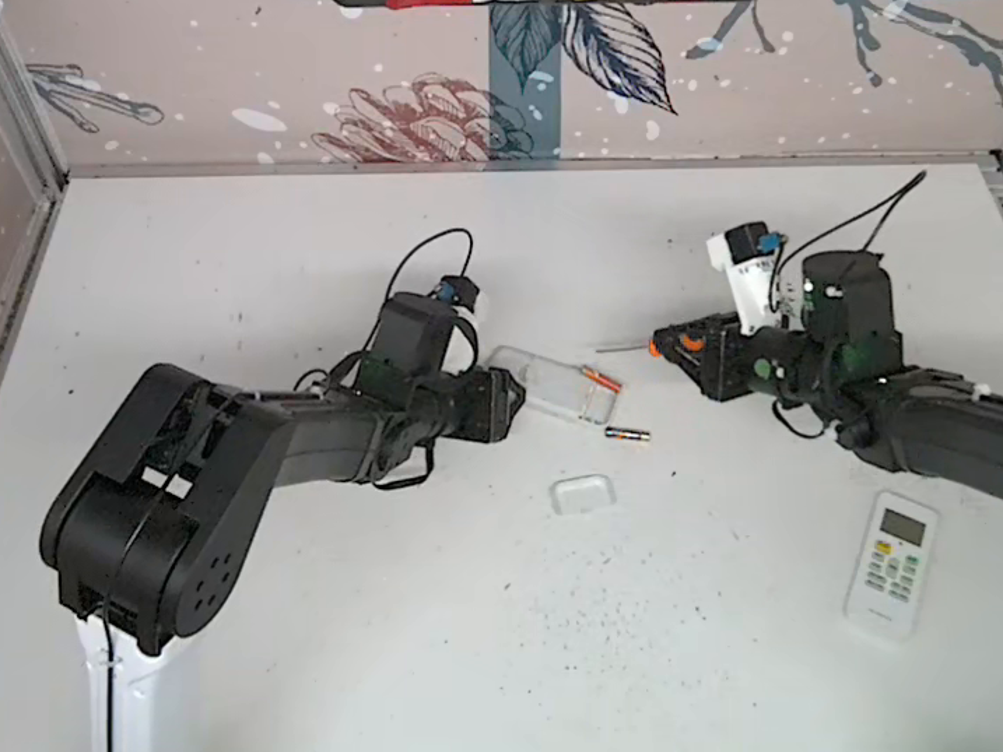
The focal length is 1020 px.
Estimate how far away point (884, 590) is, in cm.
88.4
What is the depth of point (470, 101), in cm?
121.6
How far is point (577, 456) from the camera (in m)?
0.98
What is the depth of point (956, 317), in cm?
109.2
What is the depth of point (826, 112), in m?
1.23
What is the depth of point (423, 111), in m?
1.23
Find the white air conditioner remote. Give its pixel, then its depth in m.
(890, 570), 0.894 m
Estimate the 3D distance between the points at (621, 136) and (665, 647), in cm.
61.5
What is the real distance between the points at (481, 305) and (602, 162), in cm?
40.2
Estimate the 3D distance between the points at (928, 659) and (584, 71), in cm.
69.6
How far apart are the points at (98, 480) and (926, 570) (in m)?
0.71
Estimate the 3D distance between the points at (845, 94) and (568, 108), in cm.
33.0
